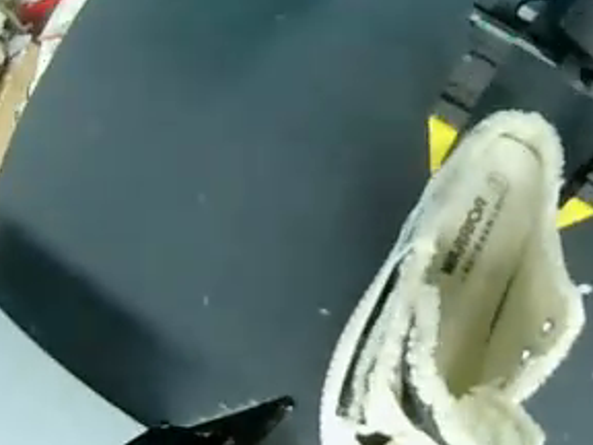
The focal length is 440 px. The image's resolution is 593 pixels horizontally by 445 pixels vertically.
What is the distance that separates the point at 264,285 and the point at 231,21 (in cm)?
20.3

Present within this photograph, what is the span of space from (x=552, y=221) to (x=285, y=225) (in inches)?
6.66

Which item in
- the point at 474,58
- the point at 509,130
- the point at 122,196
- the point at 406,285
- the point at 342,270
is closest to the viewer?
the point at 406,285

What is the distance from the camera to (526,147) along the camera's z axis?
9.20 inches

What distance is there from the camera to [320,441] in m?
0.27

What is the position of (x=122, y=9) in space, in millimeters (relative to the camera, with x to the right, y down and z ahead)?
(-176, -188, 345)

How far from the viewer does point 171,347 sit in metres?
0.30

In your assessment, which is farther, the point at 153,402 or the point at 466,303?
the point at 153,402

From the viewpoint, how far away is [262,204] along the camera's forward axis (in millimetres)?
298

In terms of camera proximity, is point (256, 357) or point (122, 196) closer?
point (256, 357)

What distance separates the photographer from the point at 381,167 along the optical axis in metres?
0.28

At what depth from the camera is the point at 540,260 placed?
19.9 cm

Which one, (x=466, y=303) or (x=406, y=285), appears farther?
(x=466, y=303)

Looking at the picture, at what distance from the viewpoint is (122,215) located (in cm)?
31.8

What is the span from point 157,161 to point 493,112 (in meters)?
0.25

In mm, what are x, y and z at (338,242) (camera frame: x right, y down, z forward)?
(28, 13, 285)

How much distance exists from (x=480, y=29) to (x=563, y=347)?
0.17 meters

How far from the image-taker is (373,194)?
28.4 centimetres

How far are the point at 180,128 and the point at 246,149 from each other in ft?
0.19

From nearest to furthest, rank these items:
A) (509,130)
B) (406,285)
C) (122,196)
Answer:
(406,285) < (509,130) < (122,196)

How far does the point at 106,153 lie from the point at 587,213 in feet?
1.15

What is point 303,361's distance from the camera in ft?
0.92

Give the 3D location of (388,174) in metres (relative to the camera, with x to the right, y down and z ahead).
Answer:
(0.060, -0.032, 0.284)
